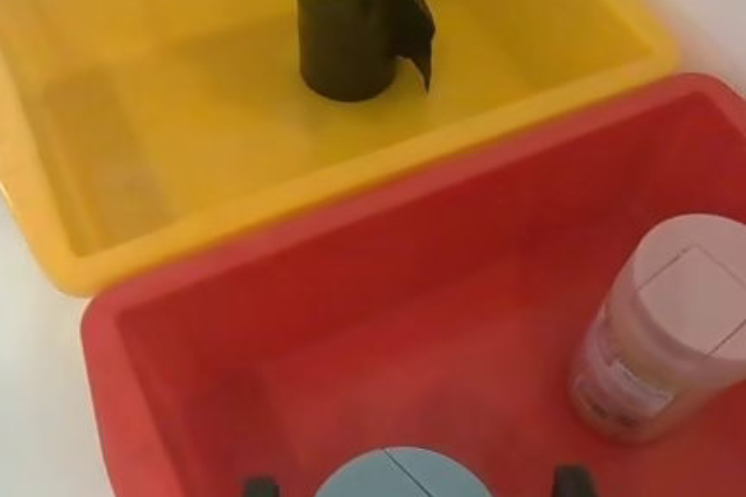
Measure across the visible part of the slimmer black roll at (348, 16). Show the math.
Real size ≈ 5.6 cm
Endpoints: (299, 17), (430, 15)
Apparent size = √((430 − 299)² + (17 − 15)²) = 131 px
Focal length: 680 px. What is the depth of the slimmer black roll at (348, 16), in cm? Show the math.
Distance = focal length × real size / apparent size = 680 × 5.6 / 131 = 29.1 cm
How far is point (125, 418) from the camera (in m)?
0.18
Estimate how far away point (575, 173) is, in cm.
24.9
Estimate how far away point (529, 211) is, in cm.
25.5
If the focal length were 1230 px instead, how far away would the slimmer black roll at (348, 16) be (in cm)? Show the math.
Distance = focal length × real size / apparent size = 1230 × 5.6 / 131 = 52.6 cm
